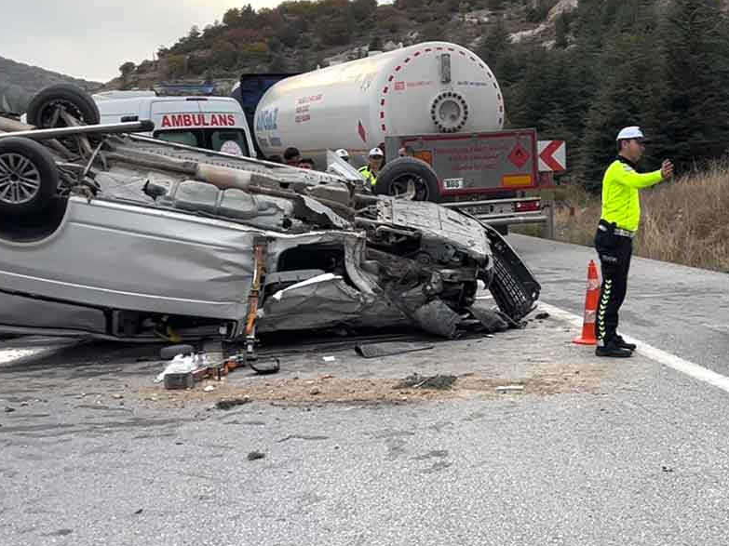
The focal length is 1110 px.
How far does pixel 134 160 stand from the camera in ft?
31.2

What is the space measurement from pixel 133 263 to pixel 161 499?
3.65 m

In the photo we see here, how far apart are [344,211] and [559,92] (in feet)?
109

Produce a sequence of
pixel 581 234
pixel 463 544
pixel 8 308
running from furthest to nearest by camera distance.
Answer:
pixel 581 234
pixel 8 308
pixel 463 544

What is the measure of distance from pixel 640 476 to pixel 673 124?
25943 millimetres

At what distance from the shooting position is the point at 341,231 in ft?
30.1

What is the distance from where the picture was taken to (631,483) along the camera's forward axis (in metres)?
5.19

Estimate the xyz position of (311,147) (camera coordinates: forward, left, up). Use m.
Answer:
(19.66, 0.93, 2.21)

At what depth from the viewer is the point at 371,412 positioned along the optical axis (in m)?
6.89

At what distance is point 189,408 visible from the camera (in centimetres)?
725

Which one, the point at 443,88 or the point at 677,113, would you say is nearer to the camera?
the point at 443,88

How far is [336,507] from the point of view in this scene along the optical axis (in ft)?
16.5

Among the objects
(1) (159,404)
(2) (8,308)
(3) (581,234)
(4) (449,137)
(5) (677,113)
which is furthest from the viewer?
(5) (677,113)

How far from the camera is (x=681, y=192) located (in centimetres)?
2438

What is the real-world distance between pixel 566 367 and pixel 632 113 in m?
24.7

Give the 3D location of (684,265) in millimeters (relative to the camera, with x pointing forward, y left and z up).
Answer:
(16121, -4707, 108)

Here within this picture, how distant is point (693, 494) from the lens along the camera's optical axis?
16.4 feet

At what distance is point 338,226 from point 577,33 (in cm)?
5881

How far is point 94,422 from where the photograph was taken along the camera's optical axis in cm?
698

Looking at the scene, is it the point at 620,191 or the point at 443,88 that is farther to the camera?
the point at 443,88

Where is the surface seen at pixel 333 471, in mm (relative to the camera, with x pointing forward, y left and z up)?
(5635, 151, -993)

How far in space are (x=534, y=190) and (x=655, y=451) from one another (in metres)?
12.7
